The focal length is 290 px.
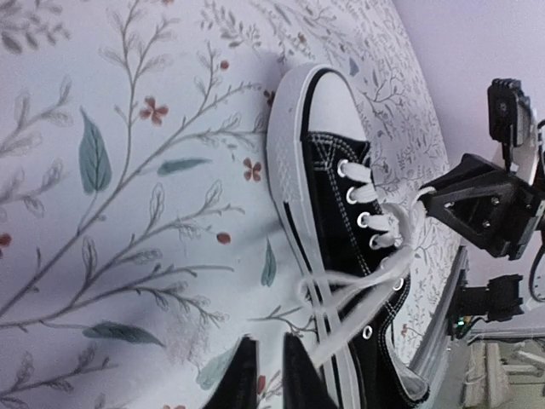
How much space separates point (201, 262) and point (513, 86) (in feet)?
0.83

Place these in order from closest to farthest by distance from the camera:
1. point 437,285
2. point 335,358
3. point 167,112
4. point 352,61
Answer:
point 167,112 < point 335,358 < point 352,61 < point 437,285

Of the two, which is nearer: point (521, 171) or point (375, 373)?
point (375, 373)

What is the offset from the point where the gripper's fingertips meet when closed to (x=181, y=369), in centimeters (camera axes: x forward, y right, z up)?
(1.7, -4.0, -2.3)

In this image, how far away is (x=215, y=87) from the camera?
0.489ft

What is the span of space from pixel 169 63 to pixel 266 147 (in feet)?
0.24

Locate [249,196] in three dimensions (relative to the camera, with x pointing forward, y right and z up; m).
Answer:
(0.154, -0.011, 0.002)

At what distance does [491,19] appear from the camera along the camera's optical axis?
47.5cm

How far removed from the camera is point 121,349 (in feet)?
0.31

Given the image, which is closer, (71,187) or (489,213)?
(71,187)

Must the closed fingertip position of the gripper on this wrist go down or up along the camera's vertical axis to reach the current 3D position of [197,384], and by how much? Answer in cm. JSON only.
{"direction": "down", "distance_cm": 3.4}

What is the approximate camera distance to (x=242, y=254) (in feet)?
0.48

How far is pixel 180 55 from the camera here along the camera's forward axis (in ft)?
0.44

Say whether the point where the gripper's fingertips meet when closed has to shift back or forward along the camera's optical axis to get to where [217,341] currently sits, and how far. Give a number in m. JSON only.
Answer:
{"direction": "forward", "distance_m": 0.033}

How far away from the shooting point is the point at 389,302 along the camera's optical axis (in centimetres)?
16.7

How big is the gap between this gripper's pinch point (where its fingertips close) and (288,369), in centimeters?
2.2

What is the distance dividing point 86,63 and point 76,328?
10.8 centimetres

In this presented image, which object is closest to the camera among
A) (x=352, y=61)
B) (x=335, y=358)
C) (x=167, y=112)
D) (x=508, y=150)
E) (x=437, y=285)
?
(x=167, y=112)

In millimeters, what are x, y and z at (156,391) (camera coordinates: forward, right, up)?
(99, -49, -82)

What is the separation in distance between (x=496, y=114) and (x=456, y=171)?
0.07 meters

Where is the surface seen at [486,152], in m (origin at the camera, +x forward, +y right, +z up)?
(0.570, 0.530, 0.118)

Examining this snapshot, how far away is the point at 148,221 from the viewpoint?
0.373 ft

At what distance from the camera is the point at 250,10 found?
0.18 m

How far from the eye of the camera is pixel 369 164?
0.19 m

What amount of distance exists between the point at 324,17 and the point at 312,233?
0.24m

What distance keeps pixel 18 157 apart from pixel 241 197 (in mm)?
107

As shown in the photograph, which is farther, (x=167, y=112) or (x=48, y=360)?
(x=167, y=112)
